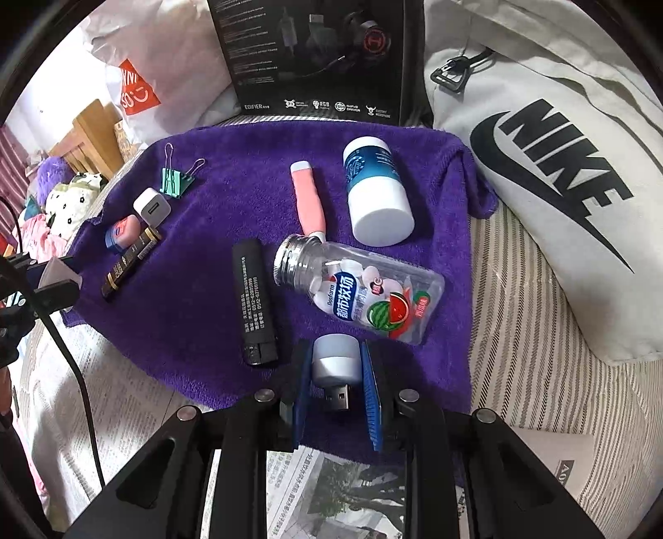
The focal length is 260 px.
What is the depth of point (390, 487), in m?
0.095
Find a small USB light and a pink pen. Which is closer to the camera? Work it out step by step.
Small USB light: at (334, 365), depth ≈ 10.3 cm
Pink pen: at (308, 201), depth ≈ 16.3 cm
Compare the depths: 10.3 < 16.3
Closer: small USB light
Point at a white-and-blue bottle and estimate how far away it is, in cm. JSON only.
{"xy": [375, 191], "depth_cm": 13.1}
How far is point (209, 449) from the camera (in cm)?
6.2
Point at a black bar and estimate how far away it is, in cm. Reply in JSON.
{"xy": [253, 303], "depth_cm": 13.2}
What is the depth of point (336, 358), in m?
0.104
